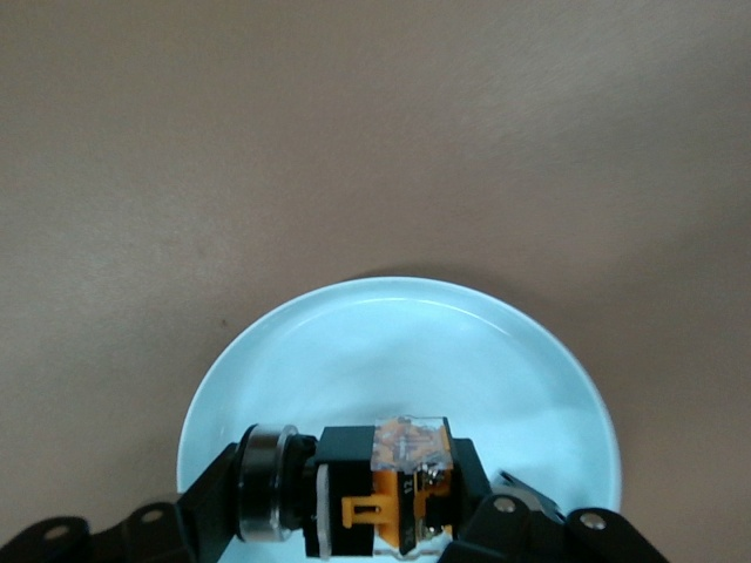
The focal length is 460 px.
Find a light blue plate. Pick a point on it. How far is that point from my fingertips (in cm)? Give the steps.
Where the fingertips would meet: at (350, 458), depth ≈ 16.4 cm
Light blue plate: at (364, 351), depth ≈ 19.8 cm
Forward = object depth − fingertip depth = 19.8 − 16.4 = 3.4 cm
Right of the fingertips ≈ 0.4 cm
Down from the fingertips ≈ -3.4 cm
Straight-line distance = √(forward² + right² + down²) = √(3.4² + 0.4² + (-3.4)²) = 4.8 cm
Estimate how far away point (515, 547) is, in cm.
9.5
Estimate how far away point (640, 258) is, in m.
0.191
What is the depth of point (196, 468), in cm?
19.8
